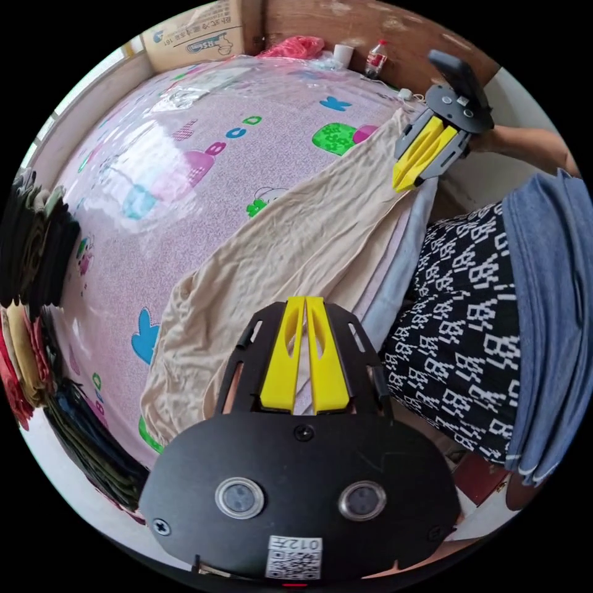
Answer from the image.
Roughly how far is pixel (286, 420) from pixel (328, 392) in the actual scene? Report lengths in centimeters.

around 2.2 centimeters

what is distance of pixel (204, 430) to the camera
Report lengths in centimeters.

around 4.4 centimeters

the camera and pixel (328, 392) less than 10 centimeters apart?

yes

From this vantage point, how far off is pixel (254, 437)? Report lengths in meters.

around 0.045 meters

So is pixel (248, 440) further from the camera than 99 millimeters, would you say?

no

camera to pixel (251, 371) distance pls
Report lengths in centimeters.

around 7.2 centimeters

